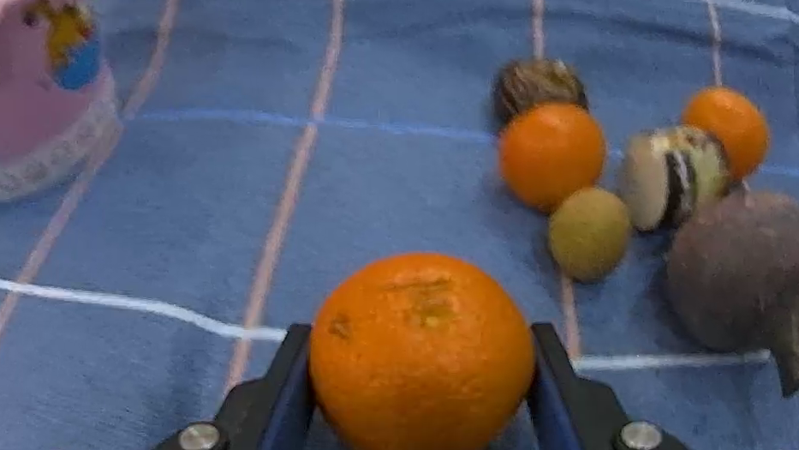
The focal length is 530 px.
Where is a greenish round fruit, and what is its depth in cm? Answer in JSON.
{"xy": [589, 234], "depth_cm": 14.7}
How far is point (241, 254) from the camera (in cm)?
15.4
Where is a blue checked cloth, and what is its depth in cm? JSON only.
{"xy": [307, 48], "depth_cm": 22.4}
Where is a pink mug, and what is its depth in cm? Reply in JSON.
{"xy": [7, 82], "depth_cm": 13.7}
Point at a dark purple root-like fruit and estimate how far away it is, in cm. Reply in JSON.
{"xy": [748, 284], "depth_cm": 11.5}
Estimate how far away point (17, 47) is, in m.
0.134
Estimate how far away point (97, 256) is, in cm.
15.0
